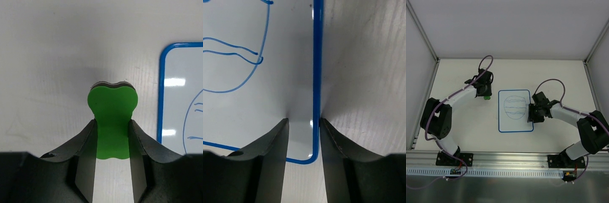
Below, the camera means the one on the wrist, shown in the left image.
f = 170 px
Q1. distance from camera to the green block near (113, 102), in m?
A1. 0.130 meters

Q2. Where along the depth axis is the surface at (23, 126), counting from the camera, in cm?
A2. 23.4 centimeters

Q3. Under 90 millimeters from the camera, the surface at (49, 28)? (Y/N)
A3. N

